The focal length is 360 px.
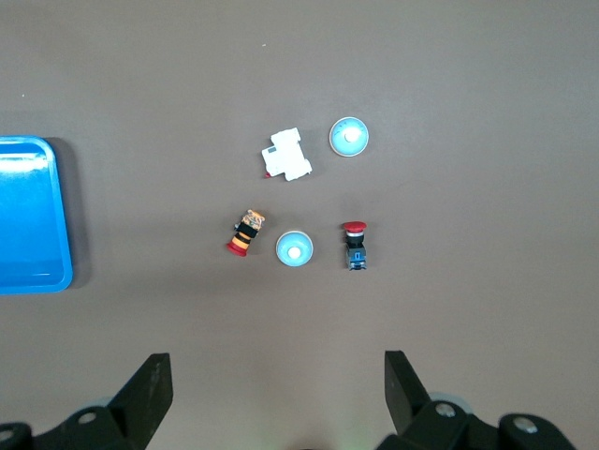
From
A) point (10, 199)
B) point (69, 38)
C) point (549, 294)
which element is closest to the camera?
point (69, 38)

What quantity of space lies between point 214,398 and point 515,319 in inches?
23.10

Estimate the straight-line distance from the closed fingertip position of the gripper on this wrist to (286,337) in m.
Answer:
0.528

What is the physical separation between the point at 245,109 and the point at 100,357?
53.0 centimetres

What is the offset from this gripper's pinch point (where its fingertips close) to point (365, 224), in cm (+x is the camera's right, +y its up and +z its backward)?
(11.8, 6.3, -44.5)

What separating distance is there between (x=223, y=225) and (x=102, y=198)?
213mm

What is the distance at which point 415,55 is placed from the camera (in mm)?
588

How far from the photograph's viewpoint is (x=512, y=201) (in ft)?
2.068

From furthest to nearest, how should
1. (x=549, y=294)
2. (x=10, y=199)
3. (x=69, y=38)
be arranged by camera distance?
(x=549, y=294)
(x=10, y=199)
(x=69, y=38)

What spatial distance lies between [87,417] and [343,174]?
1.816 feet

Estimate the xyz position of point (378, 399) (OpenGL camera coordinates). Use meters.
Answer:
(0.149, -0.334, -0.695)

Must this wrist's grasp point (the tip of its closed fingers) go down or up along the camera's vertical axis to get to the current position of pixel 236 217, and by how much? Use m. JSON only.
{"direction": "up", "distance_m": 0.076}

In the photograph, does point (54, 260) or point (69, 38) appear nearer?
point (69, 38)

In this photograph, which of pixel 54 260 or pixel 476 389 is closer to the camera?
pixel 54 260

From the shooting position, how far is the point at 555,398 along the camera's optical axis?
27.48 inches

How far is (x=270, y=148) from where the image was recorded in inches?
22.81

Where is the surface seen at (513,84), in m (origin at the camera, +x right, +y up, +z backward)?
(0.352, 0.235, -0.596)

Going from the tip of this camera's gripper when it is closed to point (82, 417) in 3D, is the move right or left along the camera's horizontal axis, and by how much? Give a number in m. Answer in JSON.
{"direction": "left", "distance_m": 0.052}

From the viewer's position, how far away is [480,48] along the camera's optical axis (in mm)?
586

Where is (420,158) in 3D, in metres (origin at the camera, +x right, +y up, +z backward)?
(0.203, 0.115, -0.617)

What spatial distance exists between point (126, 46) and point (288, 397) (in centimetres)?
68.1

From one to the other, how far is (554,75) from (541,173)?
0.529ft

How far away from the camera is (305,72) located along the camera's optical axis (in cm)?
59.2

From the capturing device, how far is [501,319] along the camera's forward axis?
26.32 inches

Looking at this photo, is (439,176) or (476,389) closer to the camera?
(439,176)

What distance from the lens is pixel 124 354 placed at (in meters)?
0.674

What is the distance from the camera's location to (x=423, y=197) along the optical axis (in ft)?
2.062
